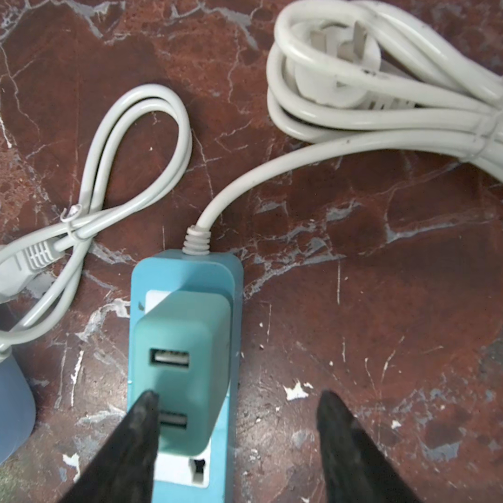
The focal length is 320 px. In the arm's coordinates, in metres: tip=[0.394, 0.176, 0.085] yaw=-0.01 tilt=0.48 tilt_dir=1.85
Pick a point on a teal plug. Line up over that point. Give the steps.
Teal plug: pixel (187, 327)
Where the gripper would land: (252, 324)
Offset right in the picture ≈ -0.015 m
Offset up in the picture ≈ 0.020 m
Picture right, in the arm's axes = (cos(yaw), sin(yaw)) = (cos(-0.01), sin(-0.01)) = (1.000, -0.010)
Picture up, in the arm's axes = (-sin(yaw), cos(yaw)) = (0.010, 1.000)
Move = offset right × picture right + offset up × picture up = -0.015 × (1.000, -0.010) + 0.020 × (0.010, 1.000) = (-0.015, 0.020) m
Target = tip + move = (0.394, 0.176) + (-0.015, 0.020) = (0.379, 0.196) m
Distance to move = √((-0.015)² + 0.020²) = 0.025 m
Lined up already (within 0.02 m)? 0.025 ≥ 0.02, so no
